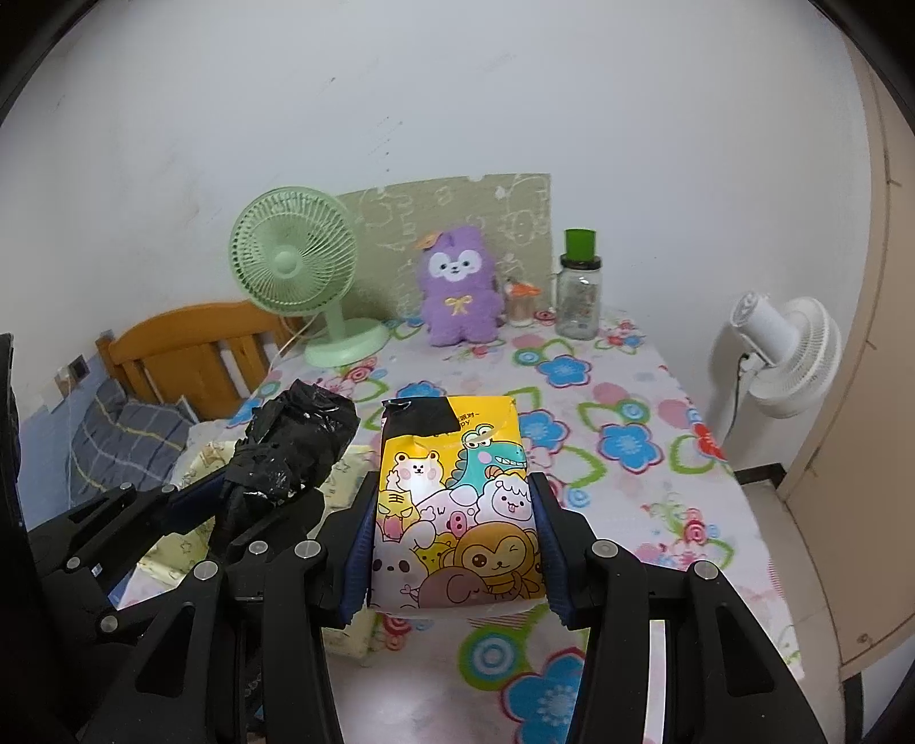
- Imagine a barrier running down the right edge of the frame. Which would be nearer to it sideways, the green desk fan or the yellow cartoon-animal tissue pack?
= the yellow cartoon-animal tissue pack
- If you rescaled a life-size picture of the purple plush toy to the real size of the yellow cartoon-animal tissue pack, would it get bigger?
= no
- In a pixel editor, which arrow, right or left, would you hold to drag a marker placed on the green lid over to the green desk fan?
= left
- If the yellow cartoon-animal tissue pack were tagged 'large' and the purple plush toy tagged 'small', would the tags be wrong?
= yes
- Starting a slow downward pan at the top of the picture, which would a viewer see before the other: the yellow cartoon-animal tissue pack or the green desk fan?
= the green desk fan
